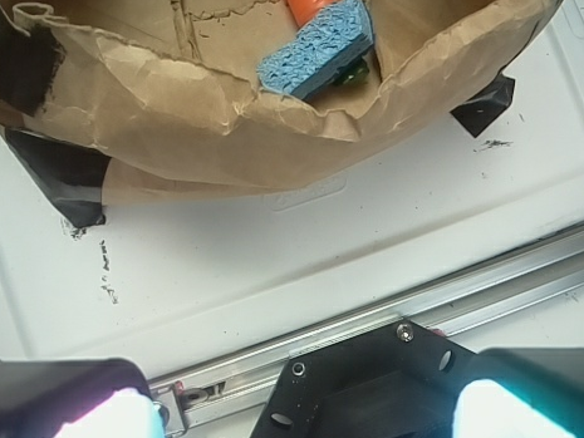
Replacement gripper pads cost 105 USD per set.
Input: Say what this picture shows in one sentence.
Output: A wrist camera view of a brown paper bag taped to a white surface, with a blue sponge and other items inside it and a metal rail with a black mount in the foreground.
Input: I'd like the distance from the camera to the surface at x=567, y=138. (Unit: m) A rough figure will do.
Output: 0.24
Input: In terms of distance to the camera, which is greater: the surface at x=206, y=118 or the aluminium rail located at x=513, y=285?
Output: aluminium rail located at x=513, y=285
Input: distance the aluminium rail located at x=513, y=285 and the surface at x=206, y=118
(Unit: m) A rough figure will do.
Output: 0.20
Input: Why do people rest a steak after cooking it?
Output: Resting lets the juices settle back into the meat so less runs out when it's cut.
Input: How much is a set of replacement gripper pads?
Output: A set of replacement gripper pads costs 105 USD.
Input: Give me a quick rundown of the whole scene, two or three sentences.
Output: An open brown paper bag sits at the top of the view on a white plastic surface, with black tape at its sides and a blue sponge, something orange and something dark green inside. Below it, a metal rail runs across the frame with a black plate bolted in front of it. Dark gripper parts with bright, glowing patches show at the two bottom corners.
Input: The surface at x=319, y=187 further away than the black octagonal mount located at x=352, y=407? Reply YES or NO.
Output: YES
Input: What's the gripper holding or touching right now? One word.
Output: Nothing
